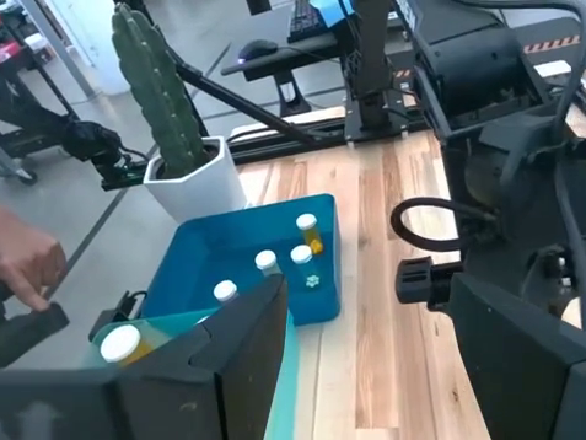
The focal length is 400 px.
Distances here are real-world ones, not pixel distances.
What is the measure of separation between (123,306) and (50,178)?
3842 millimetres

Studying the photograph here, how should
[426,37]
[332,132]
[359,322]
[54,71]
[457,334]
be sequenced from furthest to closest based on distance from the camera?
[54,71] → [332,132] → [359,322] → [426,37] → [457,334]

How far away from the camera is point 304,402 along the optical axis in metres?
0.43

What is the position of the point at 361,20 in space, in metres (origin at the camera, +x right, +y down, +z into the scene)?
(0.093, -0.269, 0.528)

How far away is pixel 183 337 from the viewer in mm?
71

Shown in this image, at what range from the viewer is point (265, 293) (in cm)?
9.1

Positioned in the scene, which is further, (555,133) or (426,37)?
(426,37)

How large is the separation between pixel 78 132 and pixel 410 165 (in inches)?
26.96

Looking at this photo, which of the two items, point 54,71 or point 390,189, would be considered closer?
point 390,189

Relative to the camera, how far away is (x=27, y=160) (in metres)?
4.26

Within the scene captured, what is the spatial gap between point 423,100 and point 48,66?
15.515 ft

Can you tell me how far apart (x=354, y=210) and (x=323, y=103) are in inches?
97.93

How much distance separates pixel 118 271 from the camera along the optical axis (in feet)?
8.21

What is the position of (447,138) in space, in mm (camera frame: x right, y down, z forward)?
(106, -56, 264)

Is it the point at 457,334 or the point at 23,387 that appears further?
the point at 457,334

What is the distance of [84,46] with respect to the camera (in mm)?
4177

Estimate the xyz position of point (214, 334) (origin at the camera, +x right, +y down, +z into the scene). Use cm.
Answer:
(-1.3, 2.0, 7.1)

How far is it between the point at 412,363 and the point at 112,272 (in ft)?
7.95

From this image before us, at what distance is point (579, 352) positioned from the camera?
59 millimetres

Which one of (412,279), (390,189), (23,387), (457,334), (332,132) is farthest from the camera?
(332,132)

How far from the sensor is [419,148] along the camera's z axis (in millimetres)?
731

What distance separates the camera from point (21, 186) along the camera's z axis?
3.90 metres

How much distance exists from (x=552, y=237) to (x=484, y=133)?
80 mm
